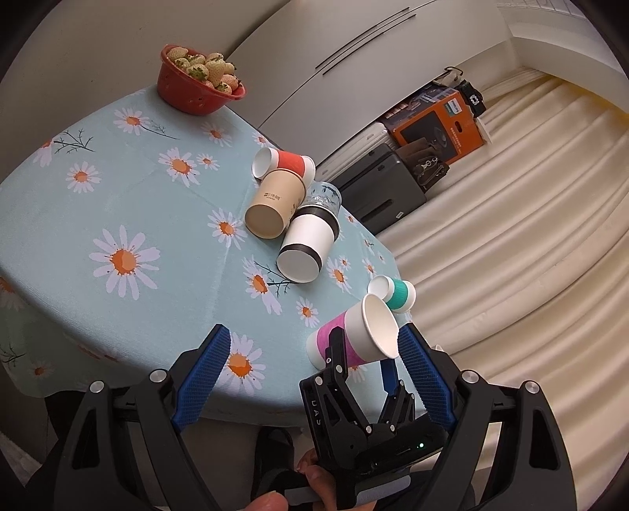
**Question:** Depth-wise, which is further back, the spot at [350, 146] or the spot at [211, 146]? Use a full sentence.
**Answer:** When the spot at [350, 146] and the spot at [211, 146] are compared by camera distance, the farther is the spot at [350, 146].

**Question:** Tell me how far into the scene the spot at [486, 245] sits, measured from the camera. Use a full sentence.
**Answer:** By my estimate, the spot at [486, 245] is 96.0 cm from the camera.

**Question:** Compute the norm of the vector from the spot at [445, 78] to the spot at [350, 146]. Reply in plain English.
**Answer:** Straight-line distance, the spot at [445, 78] to the spot at [350, 146]: 85.3 cm.

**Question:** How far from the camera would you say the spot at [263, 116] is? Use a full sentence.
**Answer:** By my estimate, the spot at [263, 116] is 138.2 cm from the camera.

